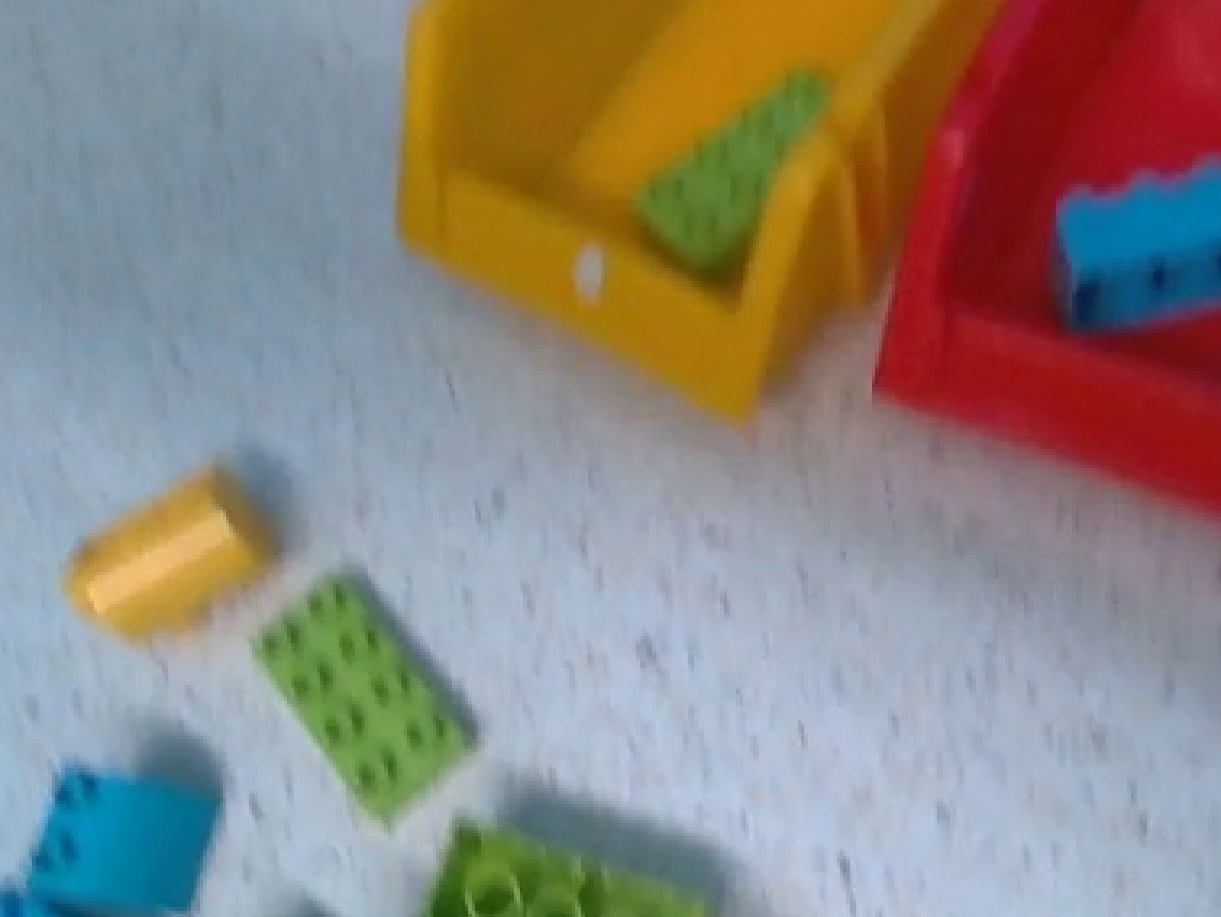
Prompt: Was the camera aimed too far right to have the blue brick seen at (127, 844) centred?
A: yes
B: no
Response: A

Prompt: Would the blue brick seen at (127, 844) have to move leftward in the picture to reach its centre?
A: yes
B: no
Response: B

